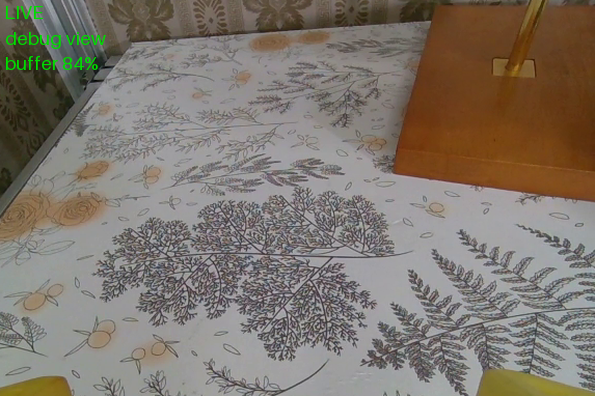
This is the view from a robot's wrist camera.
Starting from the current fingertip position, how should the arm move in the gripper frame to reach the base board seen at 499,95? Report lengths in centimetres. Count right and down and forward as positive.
[+14.2, -4.8, +19.5]

